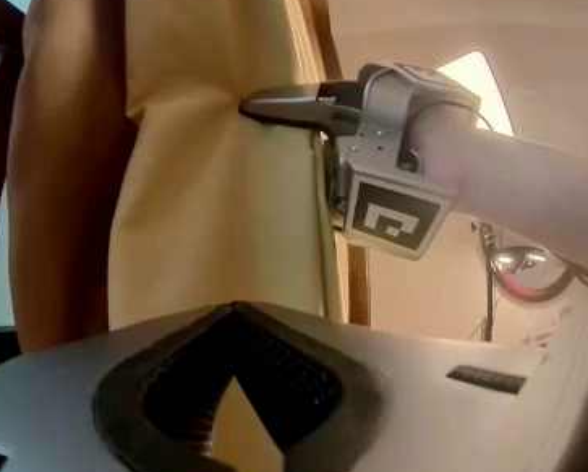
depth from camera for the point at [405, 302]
47.5 in.
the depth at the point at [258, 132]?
7.3 in.
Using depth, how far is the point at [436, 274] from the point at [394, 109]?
50.3 in.
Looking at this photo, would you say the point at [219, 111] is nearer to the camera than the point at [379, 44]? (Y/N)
Y.
